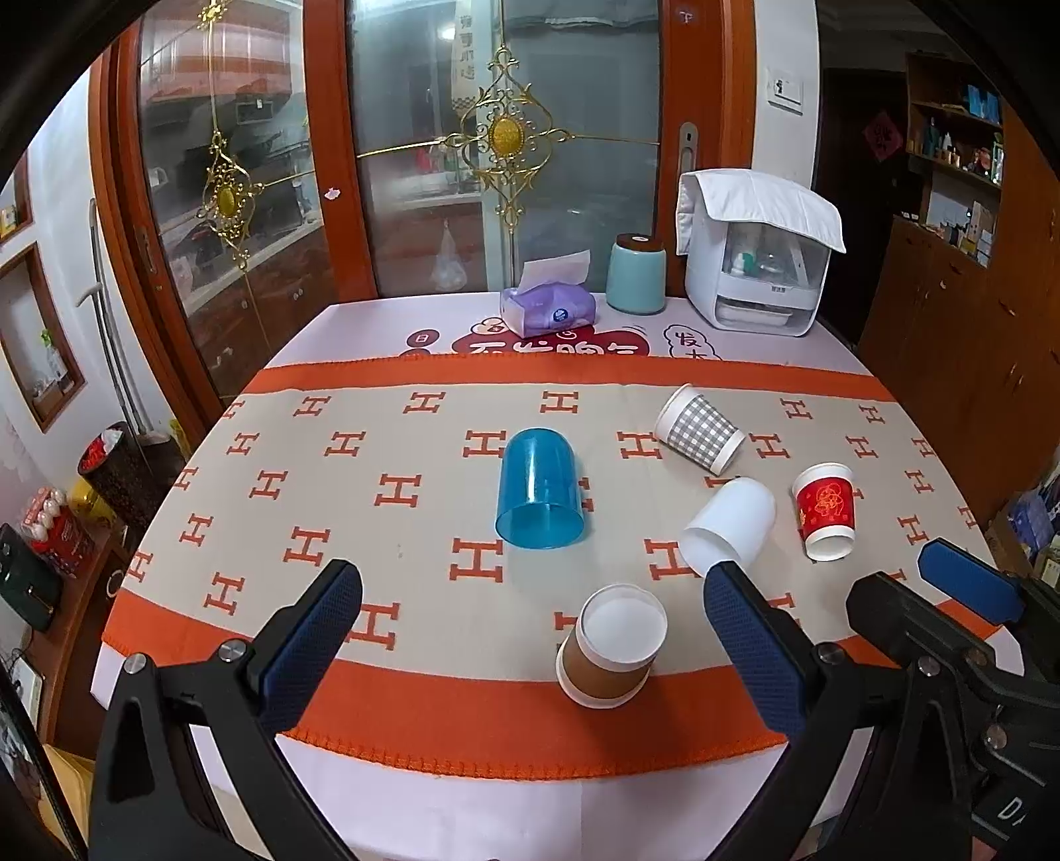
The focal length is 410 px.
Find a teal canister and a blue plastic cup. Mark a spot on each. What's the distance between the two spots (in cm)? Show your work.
Teal canister: at (638, 258), depth ≈ 63.6 cm
Blue plastic cup: at (538, 464), depth ≈ 35.0 cm
Gap in the image plane ≈ 39.0 cm
Depth gap = 63.6 − 35.0 = 28.6 cm
Distance = √(gap in the image plane² + depth gap²) = √(39.0² + 28.6²) = 48.4 cm
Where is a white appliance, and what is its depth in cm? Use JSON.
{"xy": [756, 237], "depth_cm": 55.5}
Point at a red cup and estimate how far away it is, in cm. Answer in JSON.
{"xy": [822, 491], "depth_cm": 31.6}
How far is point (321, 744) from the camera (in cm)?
21.8
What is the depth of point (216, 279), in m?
0.91
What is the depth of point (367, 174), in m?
0.64
